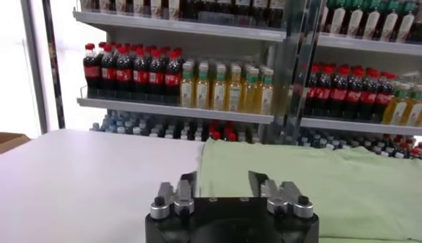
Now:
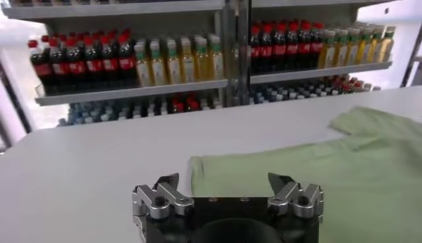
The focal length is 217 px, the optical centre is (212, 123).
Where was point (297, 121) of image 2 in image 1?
[381, 190]
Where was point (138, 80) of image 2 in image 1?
[179, 99]
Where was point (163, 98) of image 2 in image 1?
[199, 123]
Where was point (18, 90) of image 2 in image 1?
[68, 89]
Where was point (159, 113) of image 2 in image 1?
[193, 138]
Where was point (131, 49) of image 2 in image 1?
[179, 67]
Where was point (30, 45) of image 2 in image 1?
[87, 47]
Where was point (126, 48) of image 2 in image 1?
[175, 65]
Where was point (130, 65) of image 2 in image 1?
[174, 82]
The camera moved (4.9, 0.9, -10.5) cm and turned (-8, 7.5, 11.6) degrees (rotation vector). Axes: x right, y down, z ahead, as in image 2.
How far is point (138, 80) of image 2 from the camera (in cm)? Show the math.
Same point in image 1: (179, 99)
Lens distortion: small
Corrected for the turn = (179, 99) rotated by (8, -7.5, -11.6) degrees = (141, 77)
Parallax in x = 141 - 138 = 3 px, too small to triangulate
Estimated depth ≈ 105.8 cm
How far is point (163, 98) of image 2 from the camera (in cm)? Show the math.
Same point in image 1: (199, 123)
Lens distortion: small
Corrected for the turn = (199, 123) rotated by (8, -7.5, -11.6) degrees = (167, 98)
Parallax in x = 167 - 163 = 4 px, too small to triangulate
Estimated depth ≈ 130.0 cm
